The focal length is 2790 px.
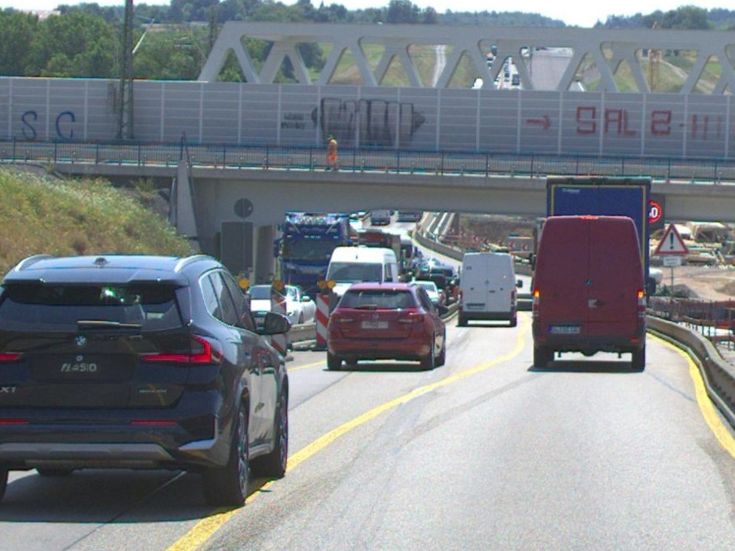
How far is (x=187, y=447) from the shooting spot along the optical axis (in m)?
16.7

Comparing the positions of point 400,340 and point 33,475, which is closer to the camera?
point 33,475

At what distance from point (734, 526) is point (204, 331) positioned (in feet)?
11.3

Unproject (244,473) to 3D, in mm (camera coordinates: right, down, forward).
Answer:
(-753, 1201, 17088)

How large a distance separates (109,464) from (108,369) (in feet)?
1.86

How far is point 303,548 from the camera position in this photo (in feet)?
50.2

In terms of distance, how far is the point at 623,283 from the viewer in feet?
154

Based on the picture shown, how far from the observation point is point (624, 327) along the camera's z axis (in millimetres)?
46781

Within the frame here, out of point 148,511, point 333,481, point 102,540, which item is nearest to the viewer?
point 102,540

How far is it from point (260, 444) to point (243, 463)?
60 cm

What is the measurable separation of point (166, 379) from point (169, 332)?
28 centimetres

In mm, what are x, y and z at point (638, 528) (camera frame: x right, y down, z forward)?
(1630, 1511, 16681)

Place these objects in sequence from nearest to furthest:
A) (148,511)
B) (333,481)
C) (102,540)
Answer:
1. (102,540)
2. (148,511)
3. (333,481)

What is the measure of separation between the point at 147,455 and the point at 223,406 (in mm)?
557

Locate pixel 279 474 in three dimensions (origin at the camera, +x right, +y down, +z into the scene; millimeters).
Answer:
(-627, 1408, 19914)

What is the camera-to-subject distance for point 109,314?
17.4 m

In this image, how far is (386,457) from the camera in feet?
75.2

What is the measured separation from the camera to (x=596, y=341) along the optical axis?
46889 mm

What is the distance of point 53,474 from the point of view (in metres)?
16.7

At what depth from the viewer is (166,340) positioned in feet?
54.8

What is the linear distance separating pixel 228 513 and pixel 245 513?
24 centimetres

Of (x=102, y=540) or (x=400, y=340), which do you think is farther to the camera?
(x=400, y=340)
